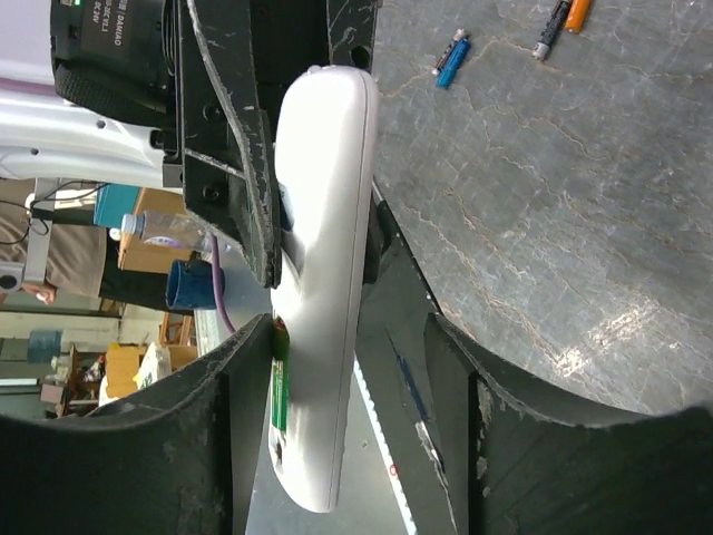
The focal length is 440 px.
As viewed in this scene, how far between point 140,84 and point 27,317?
560.5cm

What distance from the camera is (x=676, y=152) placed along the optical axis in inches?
9.33

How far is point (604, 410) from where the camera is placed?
6.9 cm

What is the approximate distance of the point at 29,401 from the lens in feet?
13.96

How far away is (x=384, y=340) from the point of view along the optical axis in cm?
41.5

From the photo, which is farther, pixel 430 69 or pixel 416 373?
pixel 430 69

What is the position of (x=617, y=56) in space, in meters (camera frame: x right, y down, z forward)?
(0.165, -0.133, 0.271)

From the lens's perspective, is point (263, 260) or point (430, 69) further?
point (430, 69)

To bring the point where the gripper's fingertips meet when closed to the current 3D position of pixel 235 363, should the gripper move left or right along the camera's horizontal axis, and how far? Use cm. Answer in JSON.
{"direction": "left", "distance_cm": 2.5}

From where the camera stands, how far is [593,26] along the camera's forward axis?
0.939 ft

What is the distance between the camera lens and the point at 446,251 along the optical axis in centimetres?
37.0

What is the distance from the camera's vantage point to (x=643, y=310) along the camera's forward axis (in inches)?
9.48

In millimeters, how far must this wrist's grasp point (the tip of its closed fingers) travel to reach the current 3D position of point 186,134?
91

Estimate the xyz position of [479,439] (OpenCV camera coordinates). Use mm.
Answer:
(25, 34, 86)

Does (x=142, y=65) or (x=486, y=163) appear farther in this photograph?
(x=486, y=163)

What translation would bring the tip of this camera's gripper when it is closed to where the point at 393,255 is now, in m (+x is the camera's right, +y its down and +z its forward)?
(0.040, -0.030, 0.274)

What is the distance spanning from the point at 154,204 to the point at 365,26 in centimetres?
71.7

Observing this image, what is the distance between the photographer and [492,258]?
1.078 feet

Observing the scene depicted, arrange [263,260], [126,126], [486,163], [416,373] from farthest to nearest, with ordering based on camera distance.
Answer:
1. [416,373]
2. [486,163]
3. [126,126]
4. [263,260]

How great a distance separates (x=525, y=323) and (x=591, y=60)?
0.18m

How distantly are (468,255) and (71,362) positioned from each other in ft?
17.64

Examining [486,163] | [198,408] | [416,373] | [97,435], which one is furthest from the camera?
[416,373]

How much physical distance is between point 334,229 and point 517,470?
6.6 centimetres

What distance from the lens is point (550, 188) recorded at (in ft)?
0.97

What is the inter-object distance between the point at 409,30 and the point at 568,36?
0.20m

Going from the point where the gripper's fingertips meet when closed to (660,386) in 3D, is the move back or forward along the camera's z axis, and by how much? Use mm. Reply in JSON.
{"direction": "forward", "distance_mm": 81}

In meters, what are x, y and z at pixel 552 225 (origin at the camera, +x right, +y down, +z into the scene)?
(0.133, -0.029, 0.293)
